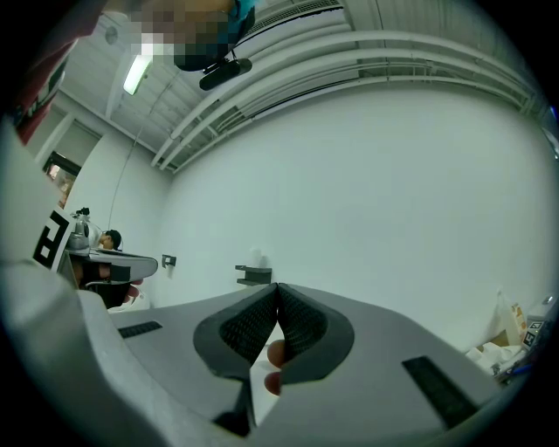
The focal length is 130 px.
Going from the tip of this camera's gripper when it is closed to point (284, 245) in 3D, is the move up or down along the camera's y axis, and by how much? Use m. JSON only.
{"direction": "down", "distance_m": 0.077}

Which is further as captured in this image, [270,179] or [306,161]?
[270,179]

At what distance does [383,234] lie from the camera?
47.0cm

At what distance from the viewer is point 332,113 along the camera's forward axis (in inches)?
32.65

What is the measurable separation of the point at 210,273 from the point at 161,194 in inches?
84.86

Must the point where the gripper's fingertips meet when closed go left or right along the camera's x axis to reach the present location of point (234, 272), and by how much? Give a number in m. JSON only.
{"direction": "left", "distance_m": 0.269}

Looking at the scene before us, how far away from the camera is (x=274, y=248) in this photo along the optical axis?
2.218 feet

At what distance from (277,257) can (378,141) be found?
870 millimetres

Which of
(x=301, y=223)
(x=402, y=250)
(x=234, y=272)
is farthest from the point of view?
(x=234, y=272)

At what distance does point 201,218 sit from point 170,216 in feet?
2.986

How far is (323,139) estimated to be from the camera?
77.6 centimetres

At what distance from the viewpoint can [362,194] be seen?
1.848 feet

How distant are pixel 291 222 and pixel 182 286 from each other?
1.110 meters

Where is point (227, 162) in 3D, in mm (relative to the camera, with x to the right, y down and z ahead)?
(-531, -573, 1211)

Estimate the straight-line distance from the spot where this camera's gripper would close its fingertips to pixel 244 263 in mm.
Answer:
685

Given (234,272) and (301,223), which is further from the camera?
(234,272)

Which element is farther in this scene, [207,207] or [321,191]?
[207,207]

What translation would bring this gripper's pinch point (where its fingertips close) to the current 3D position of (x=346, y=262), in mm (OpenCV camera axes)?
(281, 124, 398)

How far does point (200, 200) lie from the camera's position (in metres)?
1.218

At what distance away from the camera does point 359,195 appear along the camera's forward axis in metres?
0.567

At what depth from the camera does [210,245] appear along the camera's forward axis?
3.013ft

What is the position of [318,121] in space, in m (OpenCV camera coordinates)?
(0.289, -0.753, 0.856)

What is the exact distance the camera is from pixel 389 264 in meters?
0.422

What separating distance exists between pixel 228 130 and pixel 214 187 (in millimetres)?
751

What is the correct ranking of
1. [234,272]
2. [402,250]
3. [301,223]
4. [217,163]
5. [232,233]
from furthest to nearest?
[217,163] > [232,233] > [234,272] > [301,223] > [402,250]

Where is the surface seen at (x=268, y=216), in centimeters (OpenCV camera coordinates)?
(-7.0, -2.3, 76.3)

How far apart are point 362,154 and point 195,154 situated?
2.168 meters
